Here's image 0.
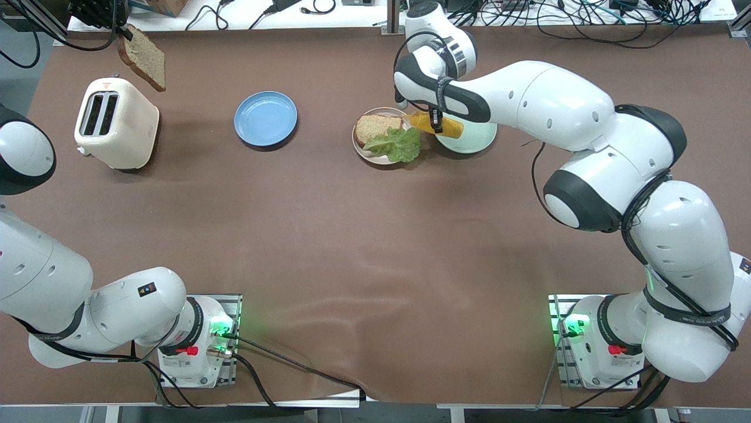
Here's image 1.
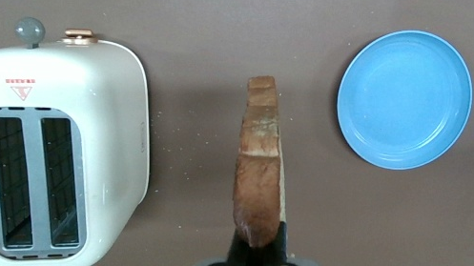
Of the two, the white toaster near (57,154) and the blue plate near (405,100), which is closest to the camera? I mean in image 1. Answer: The white toaster.
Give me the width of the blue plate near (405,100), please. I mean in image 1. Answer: 0.20 m.
